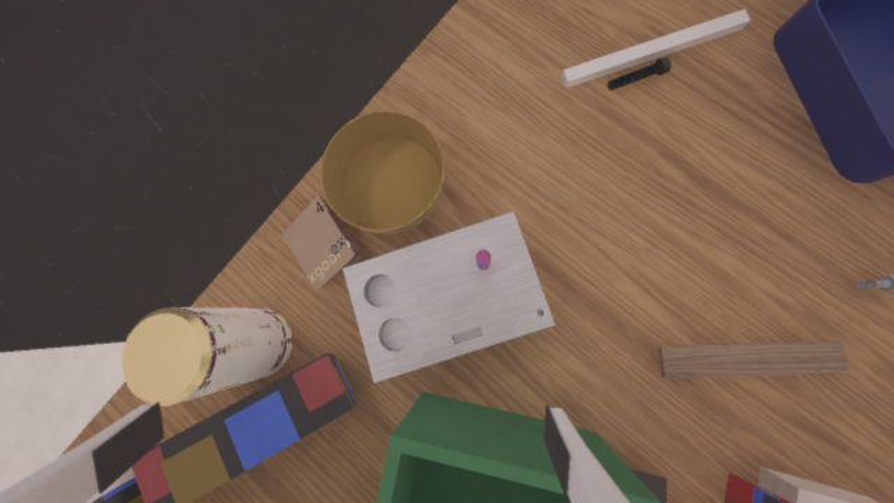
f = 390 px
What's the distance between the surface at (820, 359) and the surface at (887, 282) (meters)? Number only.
0.088

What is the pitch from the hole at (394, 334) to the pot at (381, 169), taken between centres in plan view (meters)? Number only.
0.147

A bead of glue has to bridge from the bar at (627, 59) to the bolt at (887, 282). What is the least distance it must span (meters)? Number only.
0.259

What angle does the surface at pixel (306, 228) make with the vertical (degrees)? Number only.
66

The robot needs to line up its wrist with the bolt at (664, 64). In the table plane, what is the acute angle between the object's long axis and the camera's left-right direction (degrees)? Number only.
19

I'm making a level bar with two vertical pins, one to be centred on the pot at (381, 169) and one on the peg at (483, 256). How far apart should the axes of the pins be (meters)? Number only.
0.123

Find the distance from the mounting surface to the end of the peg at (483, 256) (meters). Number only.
0.043

